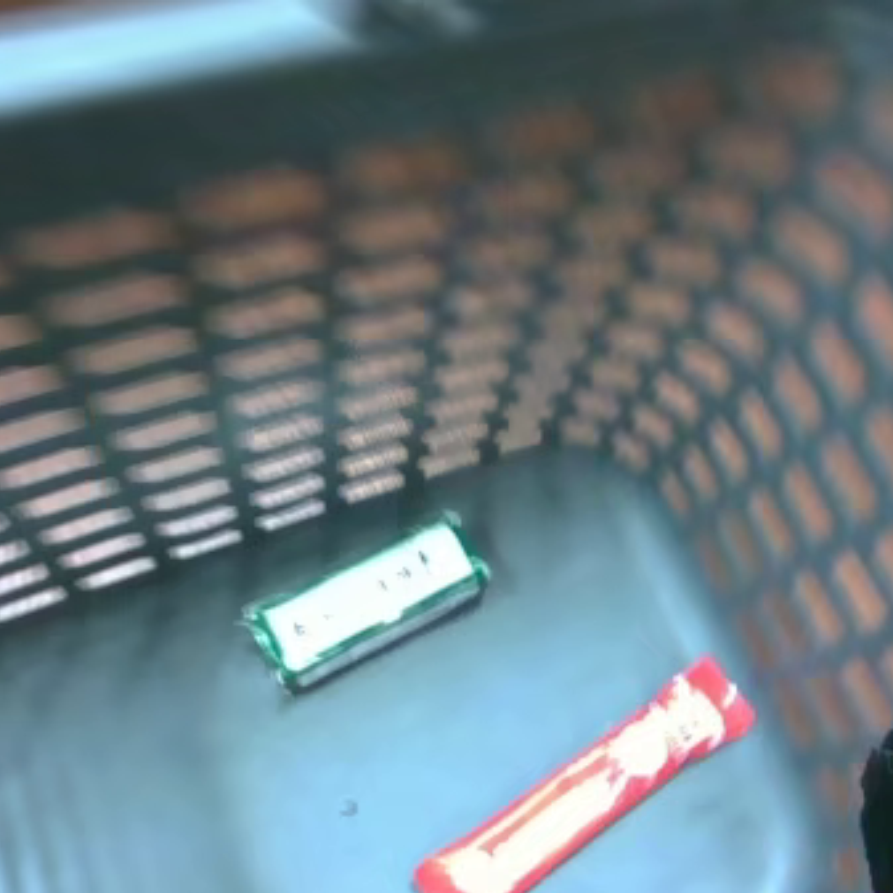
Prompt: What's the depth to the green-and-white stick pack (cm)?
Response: 34.2 centimeters.

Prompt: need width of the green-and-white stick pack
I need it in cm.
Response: 3.5 centimeters.

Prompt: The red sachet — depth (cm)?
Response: 33.7 centimeters.

